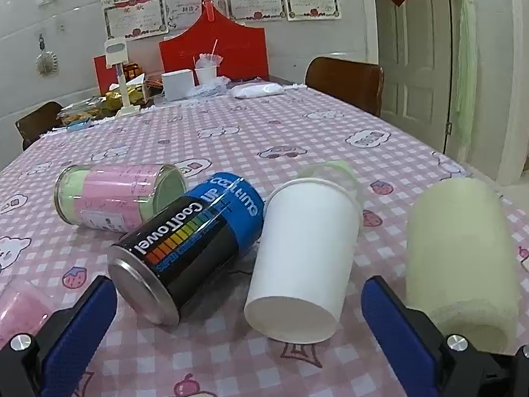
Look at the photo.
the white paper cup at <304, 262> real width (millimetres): 56
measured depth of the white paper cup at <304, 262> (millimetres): 157
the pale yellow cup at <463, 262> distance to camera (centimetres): 11.9
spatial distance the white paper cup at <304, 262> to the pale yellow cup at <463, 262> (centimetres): 8.5
